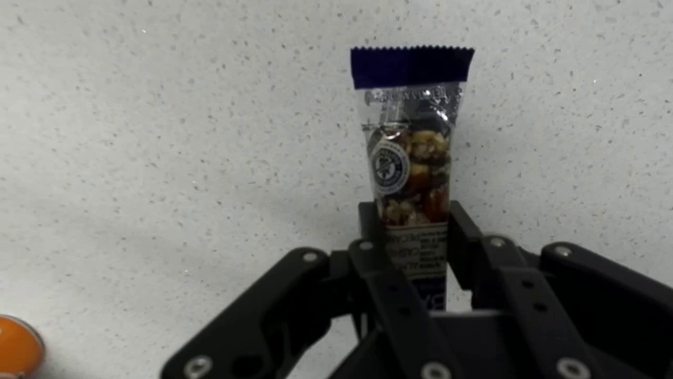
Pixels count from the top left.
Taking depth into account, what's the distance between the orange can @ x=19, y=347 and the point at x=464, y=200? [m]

roughly 0.340 metres

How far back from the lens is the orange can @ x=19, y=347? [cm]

It's 28.7 centimetres away.

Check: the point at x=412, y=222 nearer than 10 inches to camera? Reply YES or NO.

YES

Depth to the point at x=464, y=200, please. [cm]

Its depth is about 24.7 centimetres.

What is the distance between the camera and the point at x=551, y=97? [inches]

I'd estimate 8.7 inches.

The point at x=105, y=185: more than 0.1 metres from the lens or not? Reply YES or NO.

YES

